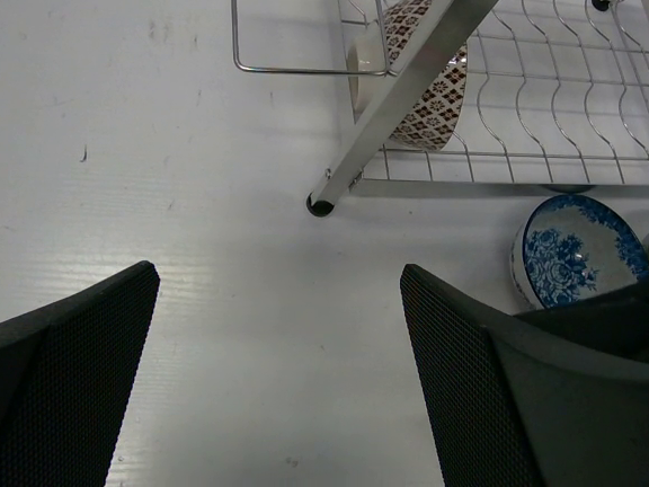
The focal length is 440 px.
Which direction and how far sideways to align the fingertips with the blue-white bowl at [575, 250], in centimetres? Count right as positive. 25.5
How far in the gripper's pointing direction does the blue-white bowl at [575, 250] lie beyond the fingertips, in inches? 5.9
